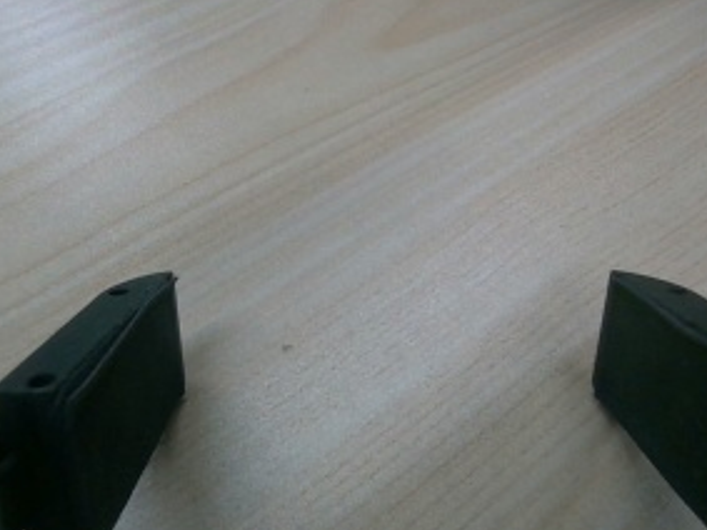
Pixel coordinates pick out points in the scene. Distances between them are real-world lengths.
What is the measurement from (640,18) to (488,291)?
0.10m

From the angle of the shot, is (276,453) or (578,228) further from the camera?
(578,228)

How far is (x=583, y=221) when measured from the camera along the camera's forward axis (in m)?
0.12

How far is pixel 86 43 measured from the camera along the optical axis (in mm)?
145

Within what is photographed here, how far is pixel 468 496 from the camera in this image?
9.4 cm

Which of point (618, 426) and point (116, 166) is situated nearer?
point (618, 426)

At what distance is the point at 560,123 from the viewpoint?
0.14 metres

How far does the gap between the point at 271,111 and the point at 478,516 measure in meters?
0.10

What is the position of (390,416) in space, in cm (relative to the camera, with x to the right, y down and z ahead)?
(0.7, 2.8, 10.0)

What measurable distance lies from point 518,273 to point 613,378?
0.03m

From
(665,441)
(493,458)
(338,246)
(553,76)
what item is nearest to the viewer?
(665,441)

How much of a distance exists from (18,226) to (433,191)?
9.2 cm

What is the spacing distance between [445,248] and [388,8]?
0.262 feet

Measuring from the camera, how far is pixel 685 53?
150 mm

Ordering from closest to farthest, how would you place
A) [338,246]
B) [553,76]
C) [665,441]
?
1. [665,441]
2. [338,246]
3. [553,76]

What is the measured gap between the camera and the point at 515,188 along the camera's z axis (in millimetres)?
126

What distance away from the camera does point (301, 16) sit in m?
0.15

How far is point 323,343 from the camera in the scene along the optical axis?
10.7 cm

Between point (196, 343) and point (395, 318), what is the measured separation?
40mm

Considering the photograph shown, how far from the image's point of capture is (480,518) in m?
0.09

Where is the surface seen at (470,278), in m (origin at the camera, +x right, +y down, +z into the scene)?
(0.025, 0.003, 0.115)

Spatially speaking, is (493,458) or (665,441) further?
(493,458)

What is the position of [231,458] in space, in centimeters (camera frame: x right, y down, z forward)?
(-2.2, 3.4, 9.6)
